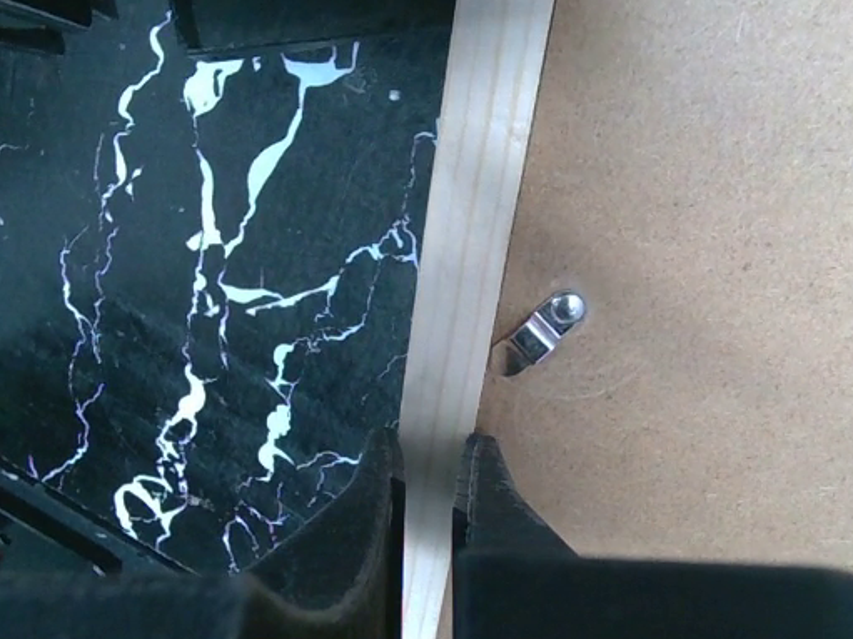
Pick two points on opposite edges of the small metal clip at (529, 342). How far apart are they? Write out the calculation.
Actual span ≈ 3.3 cm
Opposite edges: (499, 369), (582, 297)
Apparent span = sqrt((582 - 499)^2 + (369 - 297)^2) = 110 px
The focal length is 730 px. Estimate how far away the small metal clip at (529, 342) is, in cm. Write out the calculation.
Distance from the camera = focal length * actual span / apparent span = 730 * 3.3 / 110 = 21.9 cm
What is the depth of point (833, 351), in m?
0.19
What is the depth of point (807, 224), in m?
0.18
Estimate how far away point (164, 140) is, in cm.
22.0
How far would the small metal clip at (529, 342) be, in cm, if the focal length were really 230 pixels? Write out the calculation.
Distance from the camera = focal length * actual span / apparent span = 230 * 3.3 / 110 = 6.9 cm
